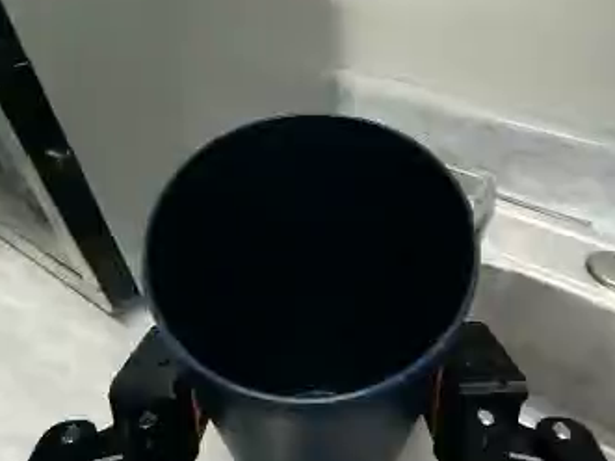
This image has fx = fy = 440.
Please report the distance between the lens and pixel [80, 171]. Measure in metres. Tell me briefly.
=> Roughly 0.325 metres from the viewpoint.
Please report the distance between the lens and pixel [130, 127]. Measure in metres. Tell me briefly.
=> Roughly 0.346 metres from the viewpoint.
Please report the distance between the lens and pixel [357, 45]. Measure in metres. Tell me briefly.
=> Roughly 0.590 metres from the viewpoint.
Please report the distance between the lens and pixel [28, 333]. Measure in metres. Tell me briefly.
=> Roughly 0.435 metres from the viewpoint.
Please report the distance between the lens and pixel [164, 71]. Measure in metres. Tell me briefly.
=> Roughly 0.354 metres from the viewpoint.
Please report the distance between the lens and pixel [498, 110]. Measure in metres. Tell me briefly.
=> Roughly 0.528 metres from the viewpoint.
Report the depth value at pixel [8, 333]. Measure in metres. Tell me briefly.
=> The camera is 0.437 metres from pixel [8, 333].
